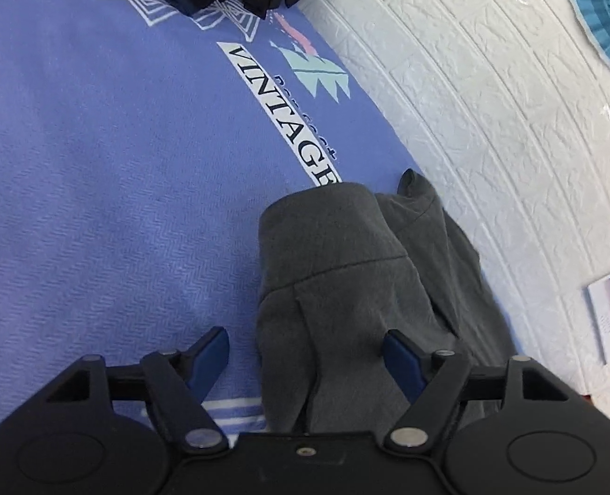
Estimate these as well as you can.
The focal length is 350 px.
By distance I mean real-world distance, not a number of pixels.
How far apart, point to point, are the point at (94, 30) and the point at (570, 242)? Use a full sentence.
Measured point to point, the point at (94, 30) and the point at (570, 242) are 26.3 in apart.
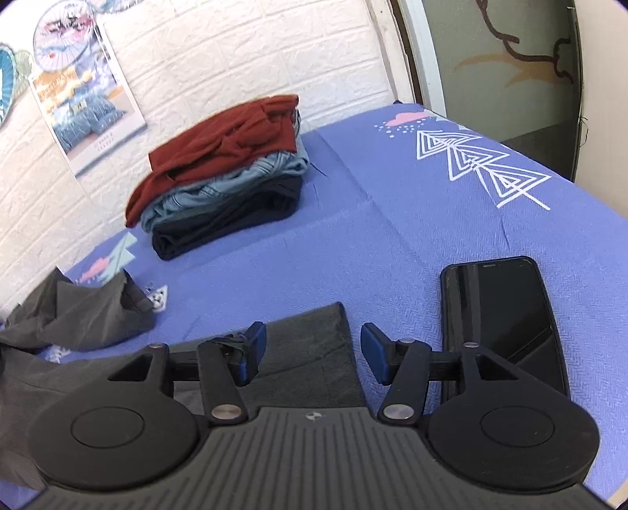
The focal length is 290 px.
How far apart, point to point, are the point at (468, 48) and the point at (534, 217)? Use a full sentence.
Measured point to point, the point at (468, 48) and the point at (534, 217) are 21.1 in apart.
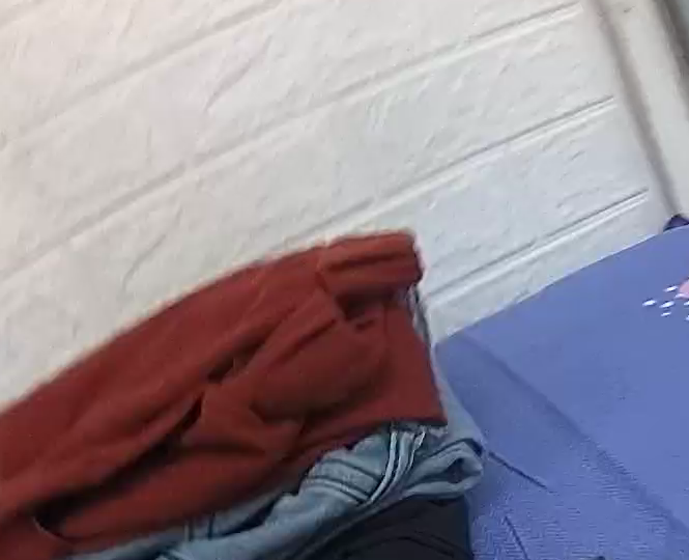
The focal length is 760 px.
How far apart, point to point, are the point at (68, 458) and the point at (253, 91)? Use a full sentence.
Measured point to point, the point at (68, 458) and the point at (253, 91) are 11.2 in apart.
